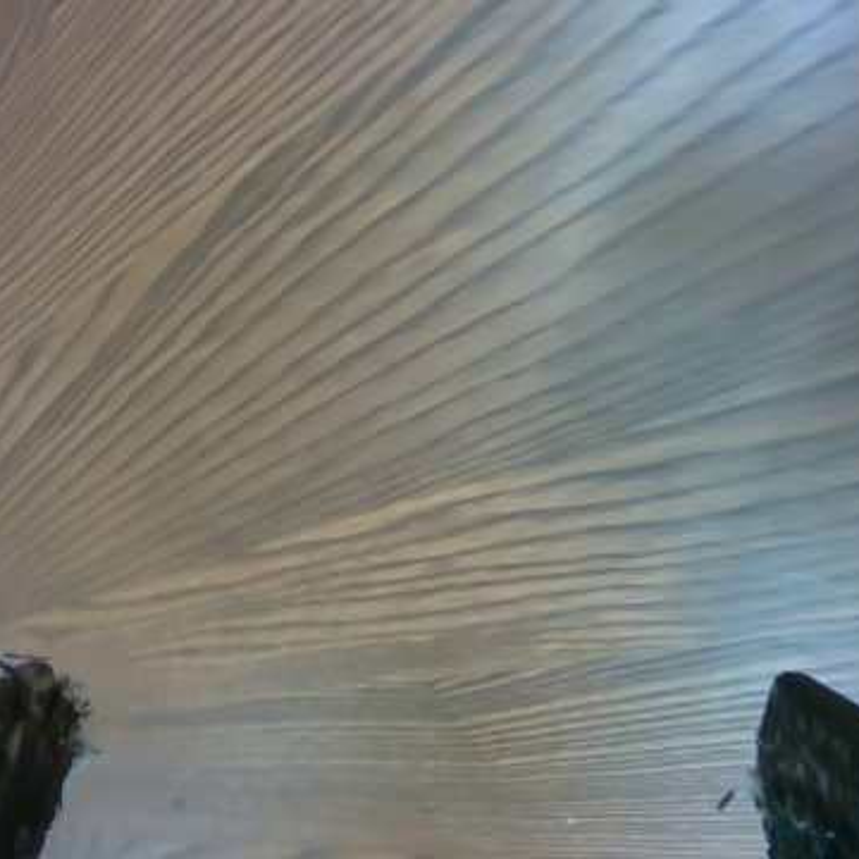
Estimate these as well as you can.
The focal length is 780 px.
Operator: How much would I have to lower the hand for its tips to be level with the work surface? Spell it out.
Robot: Fourteen centimetres
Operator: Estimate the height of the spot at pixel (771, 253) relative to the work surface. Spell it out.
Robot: Zero centimetres
